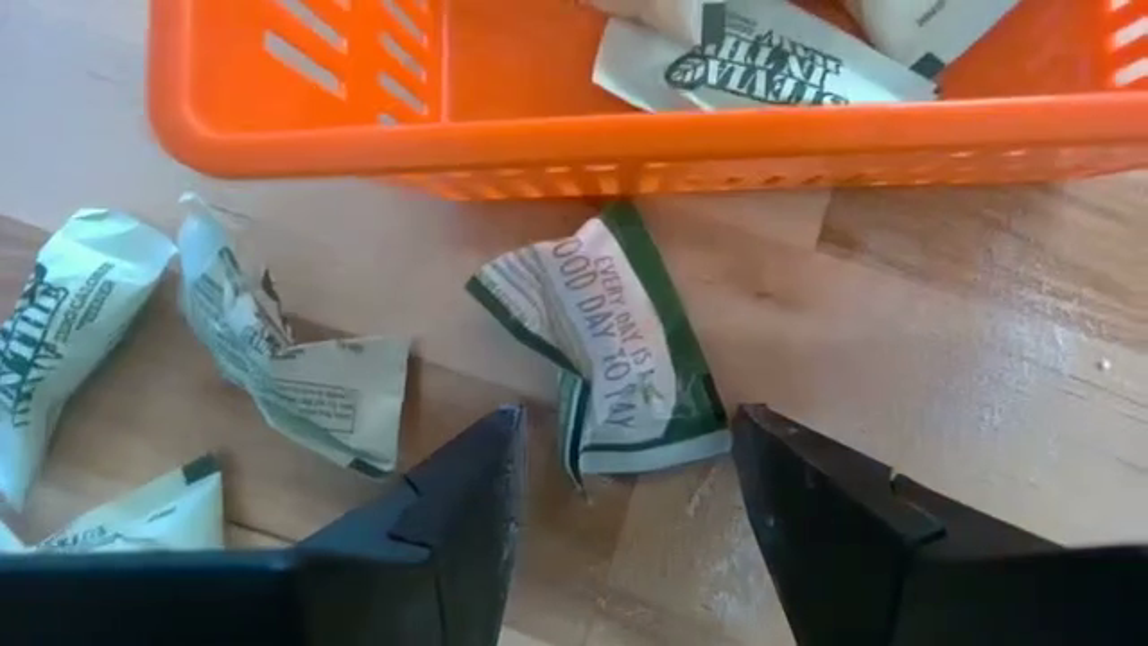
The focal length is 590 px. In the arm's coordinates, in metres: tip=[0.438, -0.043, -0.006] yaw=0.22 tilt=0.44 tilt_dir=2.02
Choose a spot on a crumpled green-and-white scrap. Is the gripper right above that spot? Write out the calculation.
Crumpled green-and-white scrap: pixel (614, 350)
Going straight down, the gripper lands at: (637, 424)
Offset right in the picture ≈ -0.004 m
Offset up in the picture ≈ 0.013 m
Picture right, in the arm's axes = (cos(yaw), sin(yaw)) = (cos(0.22), sin(0.22)) = (0.976, 0.218)
Picture up, in the arm's axes = (-sin(yaw), cos(yaw)) = (-0.218, 0.976)
Move = offset right × picture right + offset up × picture up = -0.004 × (0.976, 0.218) + 0.013 × (-0.218, 0.976) = (-0.007, 0.012) m
Target = tip + move = (0.438, -0.043) + (-0.007, 0.012) = (0.431, -0.031) m
Distance to move = √((-0.007)² + 0.012²) = 0.014 m
Lined up (within 0.02 m)? 0.014 < 0.02, so yes
